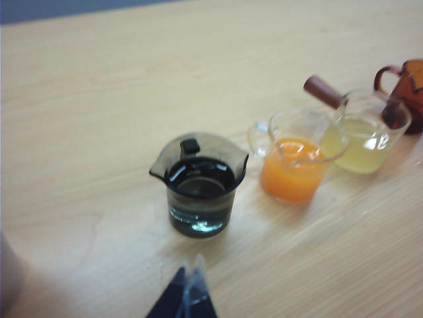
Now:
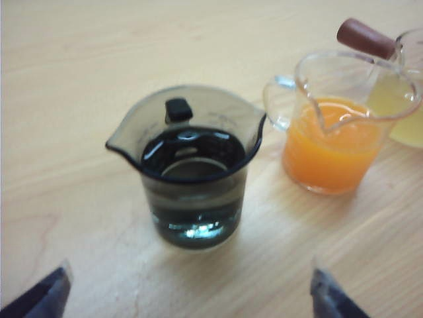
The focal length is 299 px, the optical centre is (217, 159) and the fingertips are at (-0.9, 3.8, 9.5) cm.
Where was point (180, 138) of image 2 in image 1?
[191, 165]
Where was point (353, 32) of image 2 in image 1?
[315, 87]
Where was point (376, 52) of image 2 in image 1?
[330, 103]
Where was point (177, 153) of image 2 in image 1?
[187, 174]
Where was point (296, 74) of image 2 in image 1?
[269, 124]
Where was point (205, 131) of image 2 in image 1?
[208, 161]
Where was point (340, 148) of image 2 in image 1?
[296, 175]
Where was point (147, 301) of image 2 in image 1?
[168, 270]
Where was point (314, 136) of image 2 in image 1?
[280, 166]
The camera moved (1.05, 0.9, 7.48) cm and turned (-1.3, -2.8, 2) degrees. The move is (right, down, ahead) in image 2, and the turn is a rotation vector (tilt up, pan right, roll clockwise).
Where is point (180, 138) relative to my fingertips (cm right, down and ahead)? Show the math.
Same point in image 1: (191, 165)
Lens distortion: small
Without the rotation = (191, 165) rotated by (1.3, 2.8, -2) degrees = (206, 159)
Shift in x = 206 - 180 = 26 px
Pixels from centre = 206 - 217 = -11 px
Depth = (focal length * move right - pixels from centre * move ahead) / shift = (299 * 1.05 - (-11) * 7.48) / 26 = (313.95 - (-82.28)) / 26 = 396.23 / 26 = 15.2 cm
Right of the camera = (x - centre x) * depth / focal length = (180 - 217) * 15.2 / 299 = -1.9 cm
Down from the camera = (y - centre y) * depth / focal length = (138 - 159) * 15.2 / 299 = -1.1 cm
From the fingertips = (right, down, depth) - fingertips = (-1.9, -1.1, 15.2) - (-0.9, 3.8, 9.5) = (-1.0, -4.9, 5.7) cm
Is that point where the fingertips would close? no
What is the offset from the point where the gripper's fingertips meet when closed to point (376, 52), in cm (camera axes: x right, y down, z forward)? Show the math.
Same point in image 1: (330, 103)
Lens distortion: small
Without the rotation = (330, 103) rotated by (1.3, 2.8, -2) degrees = (345, 90)
Shift in y = 90 - 52 = 38 px
Pixels from centre = 90 - 159 = -69 px
Depth = (focal length * move down - pixels from centre * move ahead) / shift = (299 * 0.9 - (-69) * 7.48) / 38 = (269.1 - (-516.12)) / 38 = 785.22 / 38 = 20.7 cm
Right of the camera ~ 10.9 cm
Down from the camera ~ -7.3 cm
From the fingertips = (right, down, depth) - fingertips = (10.9, -7.3, 20.7) - (-0.9, 3.8, 9.5) = (11.8, -11.1, 11.2) cm
Is that point where the fingertips would close? no
